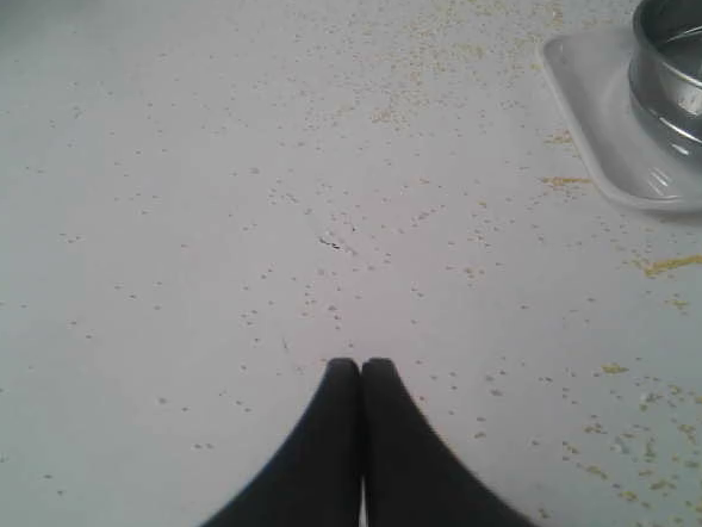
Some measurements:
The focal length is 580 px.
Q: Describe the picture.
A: A dark gripper points over a white surface strewn with brown and yellowish crumbs, with a round metal container on a white tray at the upper right.
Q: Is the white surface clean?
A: No, crumbs are scattered on it.
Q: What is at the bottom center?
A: It is a pair of dark, tapering gripper fingers.
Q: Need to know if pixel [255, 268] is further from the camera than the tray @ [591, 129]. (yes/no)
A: no
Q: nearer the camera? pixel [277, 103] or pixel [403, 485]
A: pixel [403, 485]
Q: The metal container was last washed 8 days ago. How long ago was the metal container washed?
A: 8 days ago.
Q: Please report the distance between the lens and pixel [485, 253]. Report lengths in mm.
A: 309
